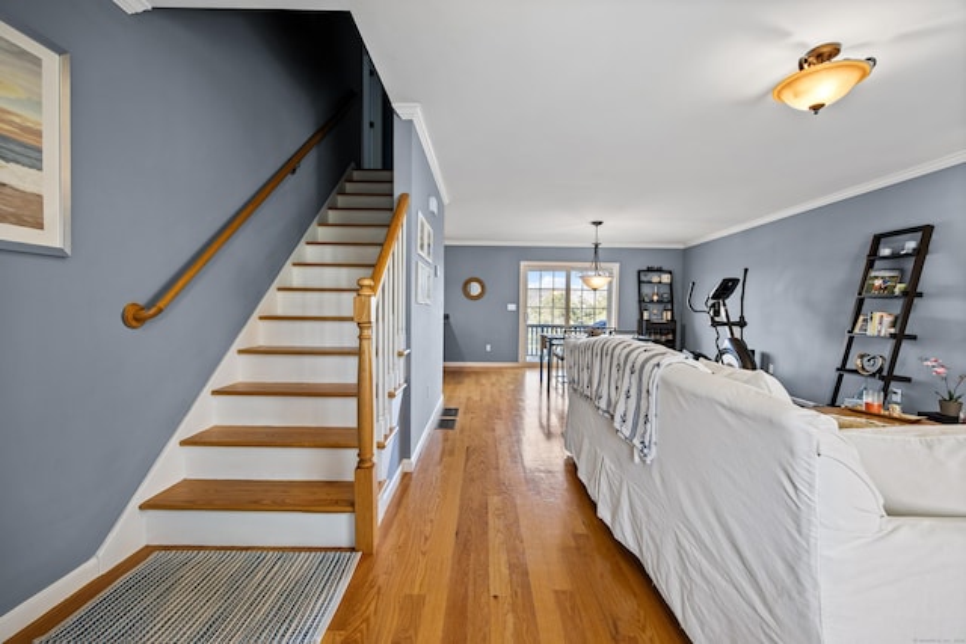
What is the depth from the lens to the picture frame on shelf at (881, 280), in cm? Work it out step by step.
Edges: (864, 283), (904, 283)
Physical size parallel to the image plane ≈ 36.9 cm
Size in pixels = 904 − 864 = 40 px
Focal length ≈ 390 px
Depth = focal length × physical size ÷ size in pixels = 390 × 36.9 ÷ 40 = 359.8 cm
